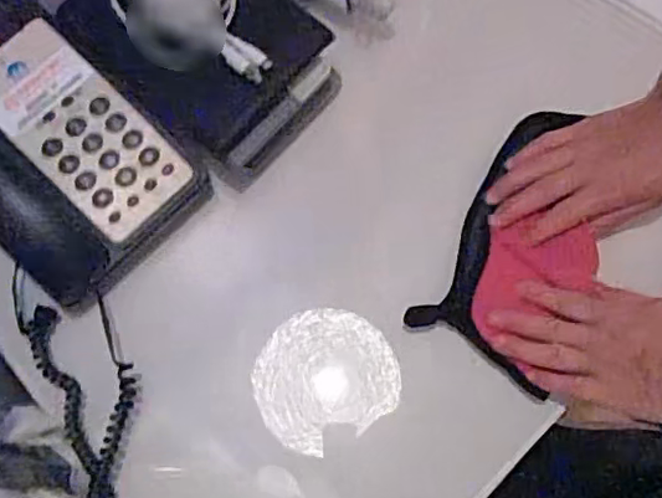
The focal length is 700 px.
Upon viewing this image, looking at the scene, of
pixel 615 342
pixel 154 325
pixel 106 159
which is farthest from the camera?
pixel 154 325

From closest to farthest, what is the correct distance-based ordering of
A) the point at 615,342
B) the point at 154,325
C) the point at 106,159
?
1. the point at 615,342
2. the point at 106,159
3. the point at 154,325

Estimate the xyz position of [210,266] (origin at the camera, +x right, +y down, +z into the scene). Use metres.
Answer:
(-0.111, 0.016, 0.650)

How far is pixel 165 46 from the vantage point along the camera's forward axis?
532 millimetres

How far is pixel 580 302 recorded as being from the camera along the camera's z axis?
20.07 inches

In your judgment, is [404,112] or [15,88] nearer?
[15,88]

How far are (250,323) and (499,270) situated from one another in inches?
9.55

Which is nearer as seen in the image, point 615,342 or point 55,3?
point 615,342

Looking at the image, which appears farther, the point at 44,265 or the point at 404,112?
the point at 404,112

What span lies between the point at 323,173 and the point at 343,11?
14.0 cm

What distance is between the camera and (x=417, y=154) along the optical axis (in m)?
0.662

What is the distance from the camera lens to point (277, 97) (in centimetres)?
55.2

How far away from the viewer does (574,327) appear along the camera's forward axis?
1.654 ft

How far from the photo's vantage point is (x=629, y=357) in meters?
0.479

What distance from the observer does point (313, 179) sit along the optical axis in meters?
0.658

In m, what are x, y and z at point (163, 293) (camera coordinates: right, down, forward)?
(-0.152, 0.041, 0.633)

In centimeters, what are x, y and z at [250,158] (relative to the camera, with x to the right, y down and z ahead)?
(-6.3, -7.1, 55.8)

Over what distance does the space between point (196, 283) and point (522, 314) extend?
11.55 inches

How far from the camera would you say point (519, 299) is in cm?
52.5

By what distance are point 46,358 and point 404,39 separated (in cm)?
39.8

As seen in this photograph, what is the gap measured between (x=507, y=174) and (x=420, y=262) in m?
0.151

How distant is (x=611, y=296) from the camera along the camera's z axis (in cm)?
50.4

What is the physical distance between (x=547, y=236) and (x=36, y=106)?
1.312 ft
